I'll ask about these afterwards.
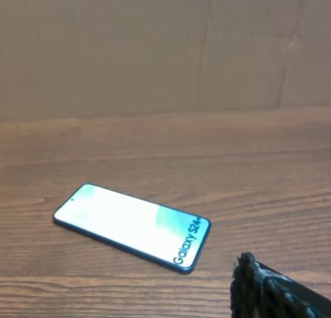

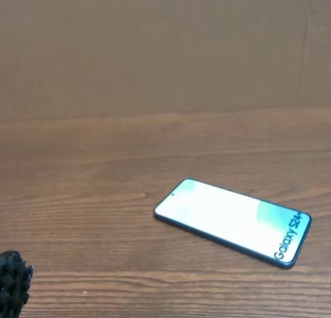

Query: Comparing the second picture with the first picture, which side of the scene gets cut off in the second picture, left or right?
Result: right
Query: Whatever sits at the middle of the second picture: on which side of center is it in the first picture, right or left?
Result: left
